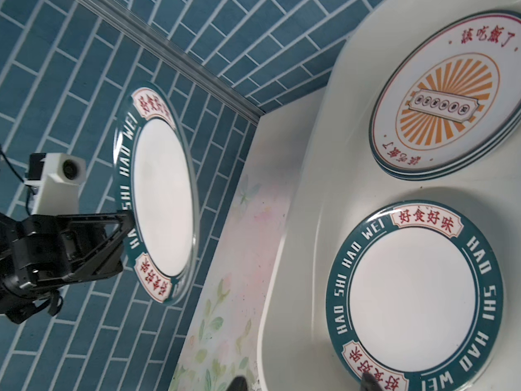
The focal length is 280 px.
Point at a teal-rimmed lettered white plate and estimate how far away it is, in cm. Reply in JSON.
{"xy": [414, 297], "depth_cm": 27.6}
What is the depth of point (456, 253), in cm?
25.5
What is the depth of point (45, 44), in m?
0.527
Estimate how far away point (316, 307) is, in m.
0.356
